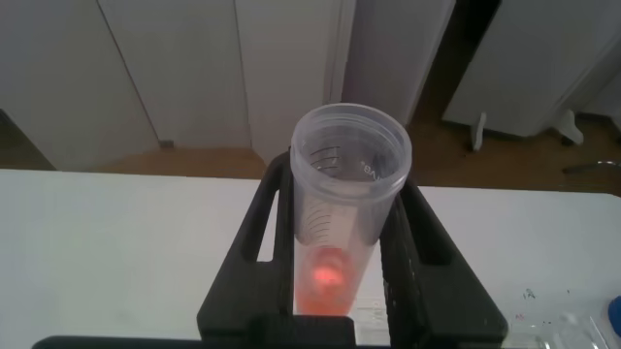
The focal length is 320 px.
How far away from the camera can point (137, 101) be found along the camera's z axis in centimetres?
117.9

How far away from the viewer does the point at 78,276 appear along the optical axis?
0.30 metres

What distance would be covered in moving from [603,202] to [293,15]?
69.9 cm

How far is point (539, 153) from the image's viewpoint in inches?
56.18

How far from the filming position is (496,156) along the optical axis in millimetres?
1407

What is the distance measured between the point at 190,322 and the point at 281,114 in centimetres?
84.1

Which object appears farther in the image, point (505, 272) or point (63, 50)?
point (63, 50)

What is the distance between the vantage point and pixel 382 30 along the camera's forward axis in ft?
2.90

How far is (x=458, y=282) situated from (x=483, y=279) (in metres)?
0.30

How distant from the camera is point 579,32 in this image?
1074 millimetres

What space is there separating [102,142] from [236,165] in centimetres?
53.2

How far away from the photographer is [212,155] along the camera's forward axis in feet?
4.44

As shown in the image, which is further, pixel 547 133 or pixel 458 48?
pixel 458 48

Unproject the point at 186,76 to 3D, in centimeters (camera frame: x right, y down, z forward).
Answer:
(-42.6, -35.8, 110.2)

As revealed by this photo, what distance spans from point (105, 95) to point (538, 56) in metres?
1.59

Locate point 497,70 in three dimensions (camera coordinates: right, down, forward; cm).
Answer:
(74.8, -42.6, 123.4)

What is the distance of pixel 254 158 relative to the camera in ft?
4.44

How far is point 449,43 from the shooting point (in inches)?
76.59

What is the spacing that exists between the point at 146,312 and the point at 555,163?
1.69 m

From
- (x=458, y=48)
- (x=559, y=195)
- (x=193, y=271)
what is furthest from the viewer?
(x=458, y=48)

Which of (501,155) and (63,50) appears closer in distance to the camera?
(63,50)

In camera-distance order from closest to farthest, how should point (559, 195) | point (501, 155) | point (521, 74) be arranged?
point (559, 195) → point (521, 74) → point (501, 155)

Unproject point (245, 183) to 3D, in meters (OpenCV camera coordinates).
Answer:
(-0.074, 0.007, 0.378)
